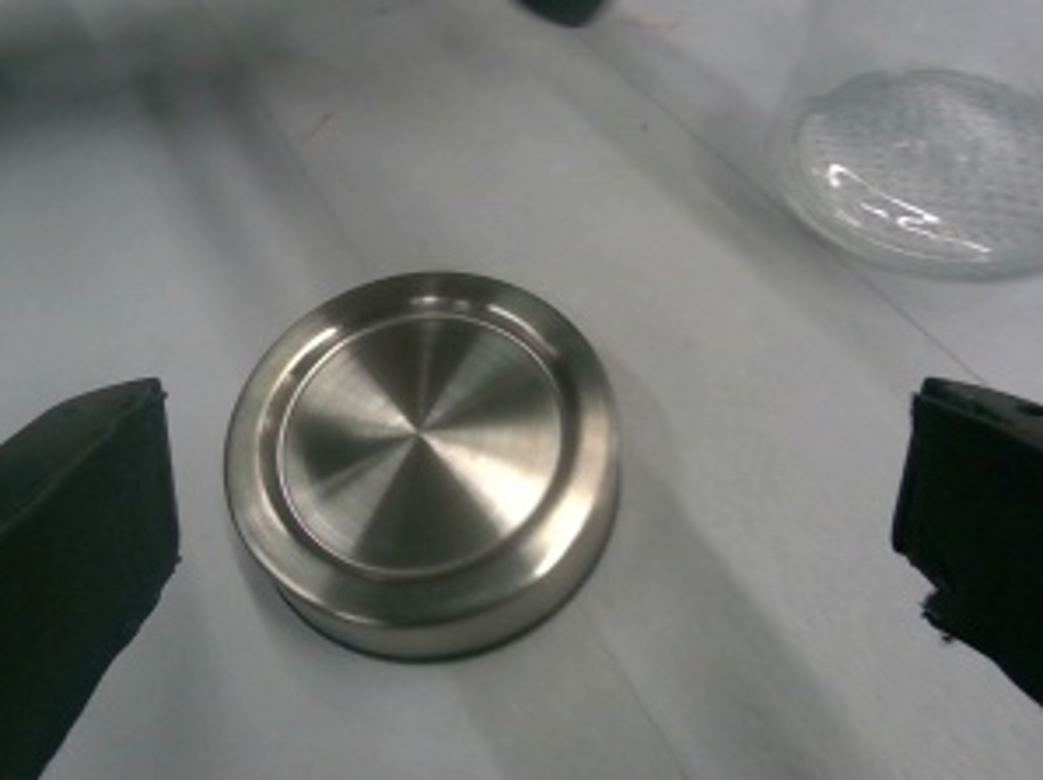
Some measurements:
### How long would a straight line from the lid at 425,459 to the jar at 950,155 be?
14.9 cm

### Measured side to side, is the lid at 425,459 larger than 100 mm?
no

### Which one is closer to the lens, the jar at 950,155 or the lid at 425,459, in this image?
the lid

